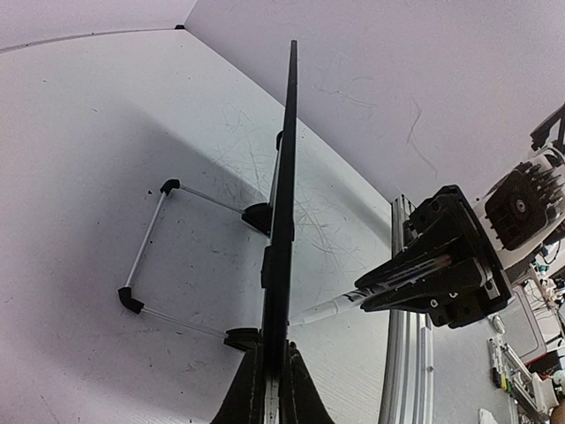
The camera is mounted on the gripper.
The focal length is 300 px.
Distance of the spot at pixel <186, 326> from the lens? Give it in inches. Roughly 9.6 inches.
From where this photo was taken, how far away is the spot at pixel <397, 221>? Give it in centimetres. I'd say 66.4 centimetres.
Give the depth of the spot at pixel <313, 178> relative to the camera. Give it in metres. The camera is 0.554 metres from the spot at pixel <313, 178>.
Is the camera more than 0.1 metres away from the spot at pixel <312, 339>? yep
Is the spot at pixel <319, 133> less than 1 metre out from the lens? yep
